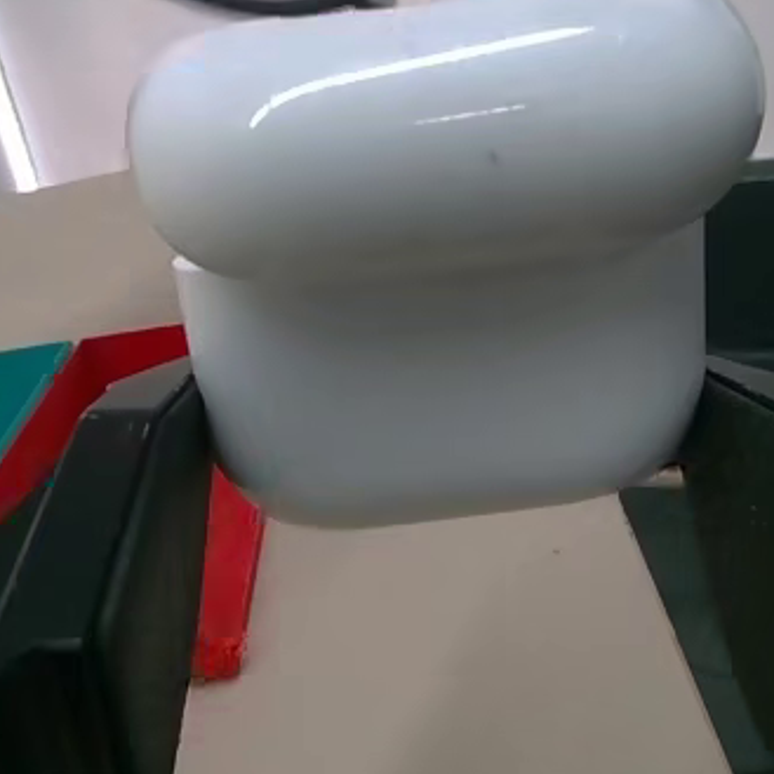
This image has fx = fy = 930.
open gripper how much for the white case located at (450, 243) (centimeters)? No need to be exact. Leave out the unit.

5

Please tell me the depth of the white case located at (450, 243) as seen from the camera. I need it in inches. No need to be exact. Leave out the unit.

3

